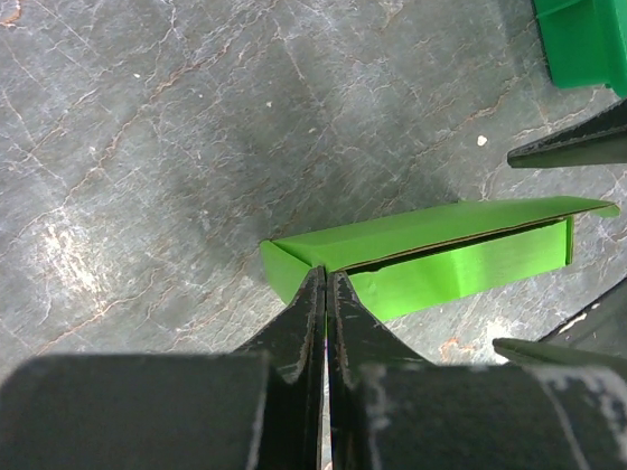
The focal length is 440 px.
- From this vantage point, how far off is point (120, 329)? Measure in inches.
= 8.5
- Please tell me the depth of point (220, 176) as seen from the camera. Measure in inches.
= 8.7
- What's the distance from my viewpoint to point (511, 295)? Measure in inches.
= 11.5
- Tell me the distance between the camera and point (589, 3). Measure in inches.
= 8.9
- Please report the distance between the lens and point (477, 337). Measure in inches.
= 11.3
- Along the viewing direction, how far away is point (280, 107)? Measure in inches.
= 8.9
